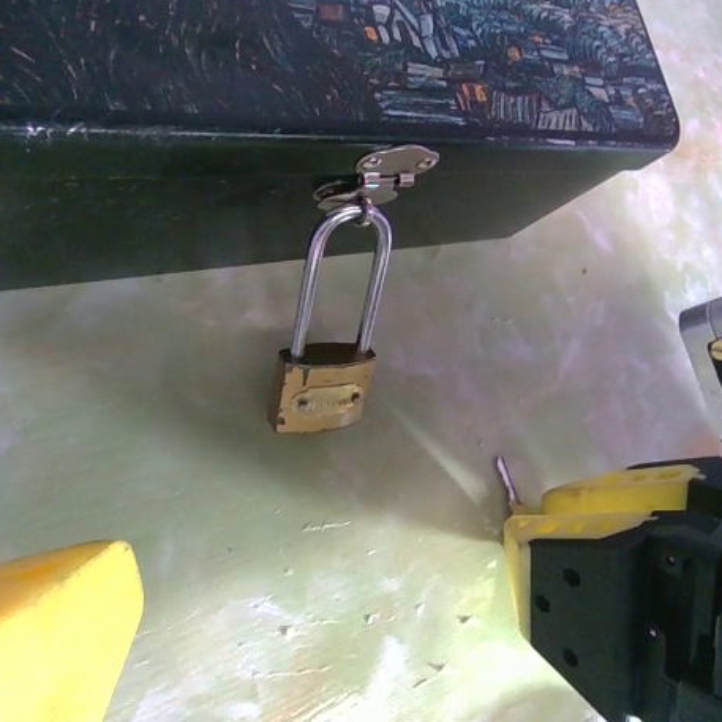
**How far is the starry tin box located at (218, 185) from my fingertips?**
About 9.2 centimetres

